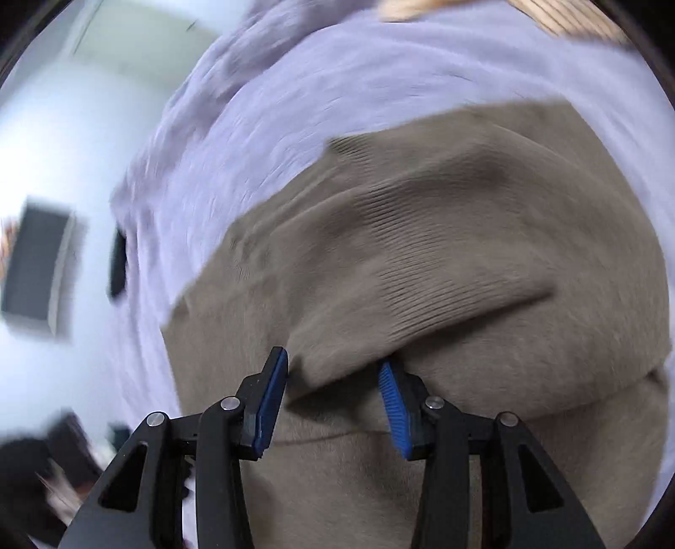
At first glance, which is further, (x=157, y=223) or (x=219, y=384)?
(x=157, y=223)

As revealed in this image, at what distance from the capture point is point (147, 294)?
381 mm

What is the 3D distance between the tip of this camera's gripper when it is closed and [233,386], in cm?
9.0

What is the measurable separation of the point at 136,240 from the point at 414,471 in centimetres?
62.4

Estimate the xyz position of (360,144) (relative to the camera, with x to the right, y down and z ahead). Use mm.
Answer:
(16, -78, 126)

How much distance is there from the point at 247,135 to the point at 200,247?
0.152 meters

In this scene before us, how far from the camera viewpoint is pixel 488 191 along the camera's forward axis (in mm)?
86

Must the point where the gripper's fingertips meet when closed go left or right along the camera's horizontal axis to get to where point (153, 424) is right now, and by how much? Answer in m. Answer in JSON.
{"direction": "left", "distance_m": 0.057}

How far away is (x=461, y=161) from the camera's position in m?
0.087

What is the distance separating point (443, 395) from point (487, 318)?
35 millimetres

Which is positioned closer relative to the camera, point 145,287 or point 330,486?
point 330,486

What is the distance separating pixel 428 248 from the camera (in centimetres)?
10.0

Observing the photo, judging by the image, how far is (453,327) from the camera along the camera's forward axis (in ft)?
0.299

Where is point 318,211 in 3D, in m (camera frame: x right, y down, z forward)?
(-0.007, -0.040, 0.134)

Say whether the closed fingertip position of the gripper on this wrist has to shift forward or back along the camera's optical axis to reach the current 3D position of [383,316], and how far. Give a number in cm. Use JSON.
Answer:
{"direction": "back", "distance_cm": 2.8}

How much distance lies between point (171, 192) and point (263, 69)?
0.978ft

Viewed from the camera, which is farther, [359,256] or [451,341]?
[359,256]

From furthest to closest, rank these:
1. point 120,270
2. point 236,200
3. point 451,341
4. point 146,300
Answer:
point 120,270
point 146,300
point 236,200
point 451,341

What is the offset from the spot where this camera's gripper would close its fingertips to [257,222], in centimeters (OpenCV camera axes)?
(-5.8, -8.6, 5.9)

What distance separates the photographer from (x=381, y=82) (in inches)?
6.65

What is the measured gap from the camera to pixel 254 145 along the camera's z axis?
0.837 ft

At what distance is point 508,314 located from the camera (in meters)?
0.078

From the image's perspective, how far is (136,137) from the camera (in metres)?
1.396

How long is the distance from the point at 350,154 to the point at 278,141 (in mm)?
140

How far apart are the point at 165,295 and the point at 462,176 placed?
390mm

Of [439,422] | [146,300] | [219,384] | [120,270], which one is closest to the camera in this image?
[439,422]

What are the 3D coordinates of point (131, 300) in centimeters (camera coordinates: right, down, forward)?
(-42.8, 2.7, 43.5)
